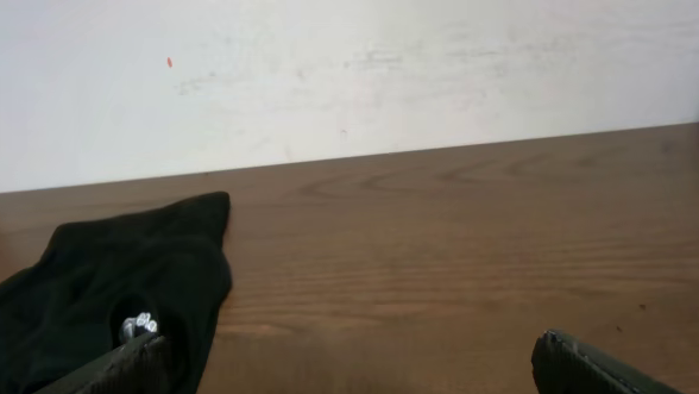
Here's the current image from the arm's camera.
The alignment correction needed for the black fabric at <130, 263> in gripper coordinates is 212 millimetres left and 129 millimetres down.
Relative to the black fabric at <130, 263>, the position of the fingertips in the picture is lower.
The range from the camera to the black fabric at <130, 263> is 363 millimetres.
